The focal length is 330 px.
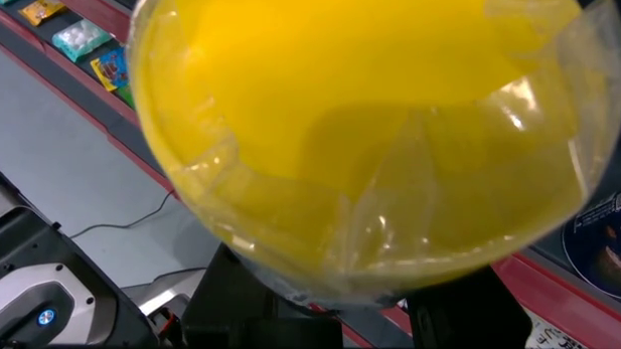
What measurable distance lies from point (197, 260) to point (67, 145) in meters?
0.778

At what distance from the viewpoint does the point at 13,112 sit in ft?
4.779

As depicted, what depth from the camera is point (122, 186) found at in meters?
1.286

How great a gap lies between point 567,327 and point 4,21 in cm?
158.0

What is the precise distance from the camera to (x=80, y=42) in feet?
3.080

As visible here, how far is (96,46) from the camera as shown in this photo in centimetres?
95.4

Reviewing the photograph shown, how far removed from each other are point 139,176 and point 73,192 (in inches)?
10.45

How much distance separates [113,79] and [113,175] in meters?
0.561

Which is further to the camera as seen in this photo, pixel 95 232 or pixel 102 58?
pixel 95 232

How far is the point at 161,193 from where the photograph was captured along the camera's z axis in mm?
1276

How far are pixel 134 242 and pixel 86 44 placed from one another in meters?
0.679

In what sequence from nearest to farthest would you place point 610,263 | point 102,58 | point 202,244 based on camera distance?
1. point 610,263
2. point 102,58
3. point 202,244

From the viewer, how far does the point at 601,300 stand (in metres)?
0.227

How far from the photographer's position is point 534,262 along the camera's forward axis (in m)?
0.240

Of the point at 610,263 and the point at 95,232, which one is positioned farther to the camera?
the point at 95,232

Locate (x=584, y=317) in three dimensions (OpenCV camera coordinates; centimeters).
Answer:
(19.4, 10.1, 23.6)

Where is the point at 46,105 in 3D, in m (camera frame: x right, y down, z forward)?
(-1.172, -0.309, 1.460)

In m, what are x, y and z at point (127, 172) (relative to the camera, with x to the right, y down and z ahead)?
(-0.727, -0.007, 1.306)

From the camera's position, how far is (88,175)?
1.313m

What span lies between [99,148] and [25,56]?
2.070 feet

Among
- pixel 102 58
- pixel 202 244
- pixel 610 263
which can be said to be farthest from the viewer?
pixel 202 244

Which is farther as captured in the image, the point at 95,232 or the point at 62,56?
the point at 95,232

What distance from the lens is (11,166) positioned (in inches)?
53.19
